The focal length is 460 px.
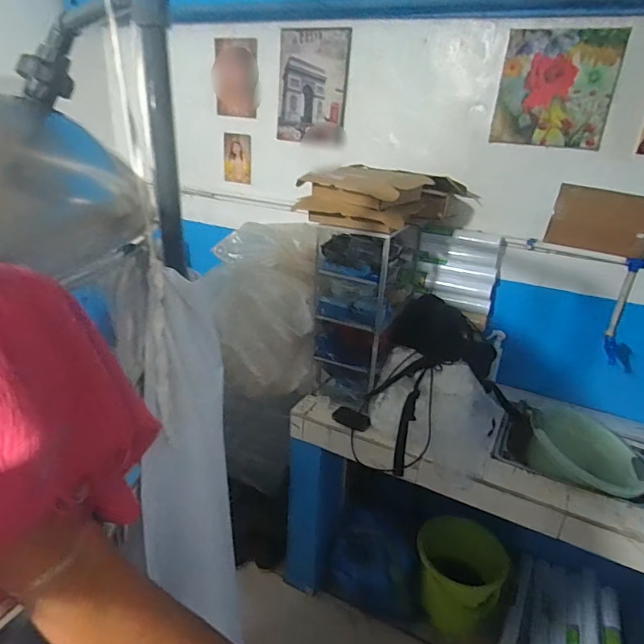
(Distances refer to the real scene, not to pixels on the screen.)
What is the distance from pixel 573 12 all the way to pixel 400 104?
596 millimetres

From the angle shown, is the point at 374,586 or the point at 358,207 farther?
the point at 374,586

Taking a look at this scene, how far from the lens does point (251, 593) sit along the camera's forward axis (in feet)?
6.740

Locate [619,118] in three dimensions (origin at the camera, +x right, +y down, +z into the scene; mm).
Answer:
(944, -647, 1461)

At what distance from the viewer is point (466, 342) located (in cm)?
164.7

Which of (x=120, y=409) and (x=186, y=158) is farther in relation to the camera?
(x=186, y=158)

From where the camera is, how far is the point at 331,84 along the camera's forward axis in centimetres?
180.4

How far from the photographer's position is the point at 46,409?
0.268m

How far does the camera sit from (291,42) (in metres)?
1.792

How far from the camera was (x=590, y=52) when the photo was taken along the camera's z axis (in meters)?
1.427

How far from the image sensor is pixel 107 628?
0.286 meters

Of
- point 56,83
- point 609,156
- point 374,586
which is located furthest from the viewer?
point 374,586

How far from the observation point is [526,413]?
1.799 metres

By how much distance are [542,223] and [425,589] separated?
144.9 cm

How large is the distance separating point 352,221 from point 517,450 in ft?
3.684

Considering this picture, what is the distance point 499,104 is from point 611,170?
0.429 m

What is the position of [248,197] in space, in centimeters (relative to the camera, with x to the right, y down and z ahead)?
(-34.2, -57.9, 213.1)

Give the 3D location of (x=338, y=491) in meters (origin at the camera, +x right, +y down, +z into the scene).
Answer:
(0.069, 0.701, 1.900)

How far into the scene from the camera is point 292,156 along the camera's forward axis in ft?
6.600

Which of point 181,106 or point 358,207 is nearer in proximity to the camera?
point 358,207

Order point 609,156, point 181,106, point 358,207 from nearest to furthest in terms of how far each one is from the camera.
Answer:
point 358,207
point 609,156
point 181,106

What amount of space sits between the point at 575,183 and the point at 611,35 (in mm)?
431

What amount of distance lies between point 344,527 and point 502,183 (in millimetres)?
1473
